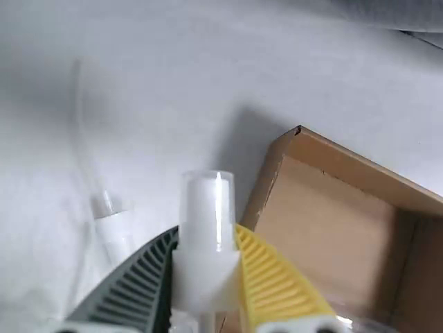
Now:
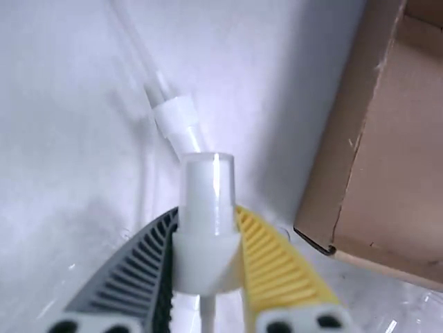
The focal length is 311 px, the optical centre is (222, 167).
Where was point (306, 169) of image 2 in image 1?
hidden
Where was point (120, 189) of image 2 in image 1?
[57, 280]
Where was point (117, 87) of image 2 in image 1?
[70, 193]
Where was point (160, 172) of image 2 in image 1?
[94, 268]
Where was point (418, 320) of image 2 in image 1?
out of view
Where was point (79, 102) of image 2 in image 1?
[35, 202]
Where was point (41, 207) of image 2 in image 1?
out of view
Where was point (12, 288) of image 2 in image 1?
out of view
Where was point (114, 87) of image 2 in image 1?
[68, 192]
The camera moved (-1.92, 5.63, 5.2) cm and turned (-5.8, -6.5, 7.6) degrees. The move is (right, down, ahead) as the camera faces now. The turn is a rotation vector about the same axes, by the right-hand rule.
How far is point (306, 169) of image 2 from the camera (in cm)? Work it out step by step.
In image 1: hidden, so can't triangulate
Estimated depth ~ 20.2 cm
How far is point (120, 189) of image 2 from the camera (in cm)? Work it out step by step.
In image 1: (57, 280)
Lens distortion: small
Corrected for the turn = (57, 280) rotated by (5.8, 6.5, -7.6) degrees = (117, 258)
Parallax in y = 258 - 189 = 69 px
Pixels from centre = 258 - 167 = 91 px
Depth = (focal length * move down - pixels from centre * move ahead) / parallax = (311 * 5.63 - 91 * 5.2) / 69 = (1750.93 - 473.2) / 69 = 1277.73 / 69 = 18.5 cm
